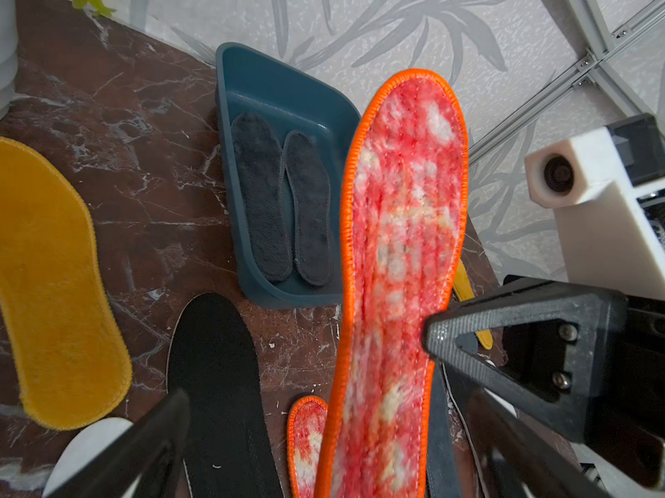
Q1. Which is at less depth: the mottled red-orange insole at (400, 258) or the teal storage box at (236, 78)? Return JSON.
A1. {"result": "mottled red-orange insole"}

Q2. For this photo, is the spot at pixel (480, 186) or the spot at pixel (0, 376) closer to the camera? Return JSON.
A2. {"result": "spot at pixel (0, 376)"}

Q3. What is the distance between the camera and the spot at pixel (492, 176)? Measure in cm. Return JSON.
A3. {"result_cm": 78.7}

Q4. Report the point-to-point distance between the teal storage box at (236, 78) and the mottled red-orange insole at (400, 258). Measure in cm. Return JSON.
A4. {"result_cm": 39.5}

Q5. I want the depth gap: how far behind the spot at pixel (243, 360) is the spot at pixel (483, 47)? Measure in cm. Return JSON.
A5. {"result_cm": 28.9}

Q6. The spot at pixel (286, 146) nearer to the lens than the spot at pixel (30, 290)? Return JSON.
A6. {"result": false}

Q7. Q: distance between the spot at pixel (480, 186) and the spot at pixel (243, 360)? Measure in cm. Return JSON.
A7. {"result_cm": 79.5}

Q8. Judging from the image, how far is the spot at pixel (0, 376) from the spot at pixel (492, 176)? Measure in cm. Return JSON.
A8. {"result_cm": 94.2}

